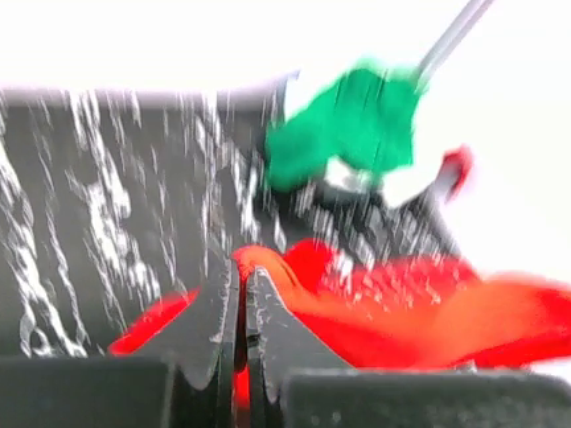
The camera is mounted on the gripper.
* **the spot at <56, 321> distance from viewpoint:** 568 mm
* **farthest of the spot at <450, 197> and the spot at <138, 106>:** the spot at <450, 197>
* **camera range to the spot at <148, 4>:** 688 mm
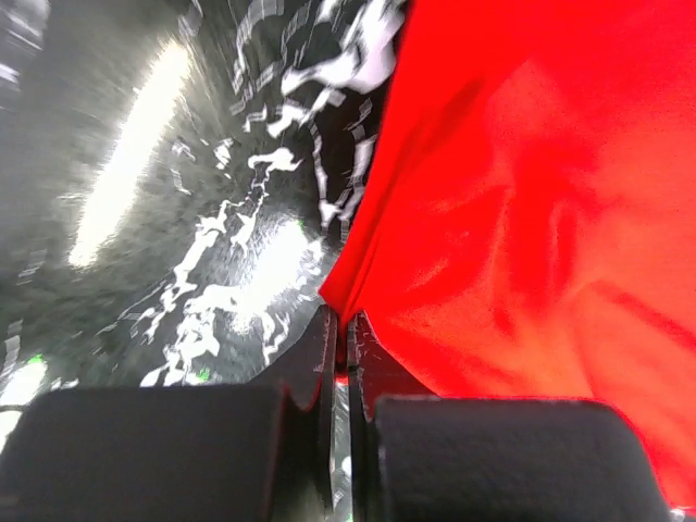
* **the spot at <266, 238> distance from viewpoint:** 216 mm
* **camera range to the spot at <625, 38>:** 174 mm
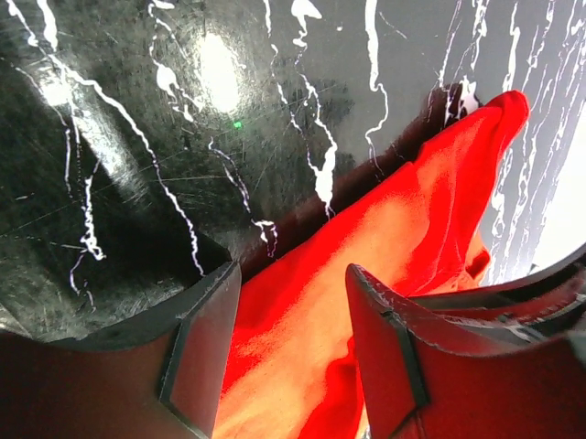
* **the spot at <346, 14> distance from viewpoint:** 137 mm
* **camera range to the spot at <124, 258>:** 119 mm
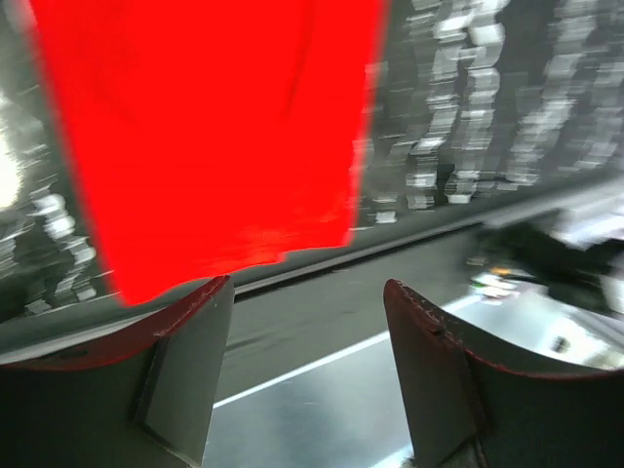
* **the spot at <433, 398> distance from viewpoint:** 93 mm
* **camera range to the spot at <247, 409>:** 421 mm
